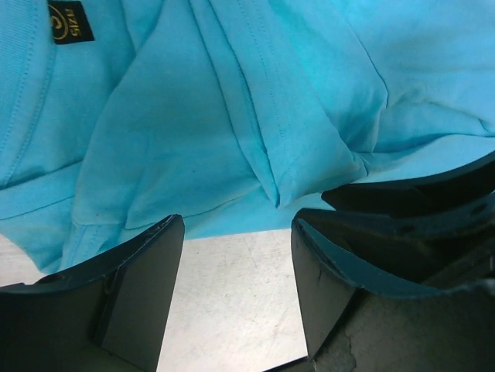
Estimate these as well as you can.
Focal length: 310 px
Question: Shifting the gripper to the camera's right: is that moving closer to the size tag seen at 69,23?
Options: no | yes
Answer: no

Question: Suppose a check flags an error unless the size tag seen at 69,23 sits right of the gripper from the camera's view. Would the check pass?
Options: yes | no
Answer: no

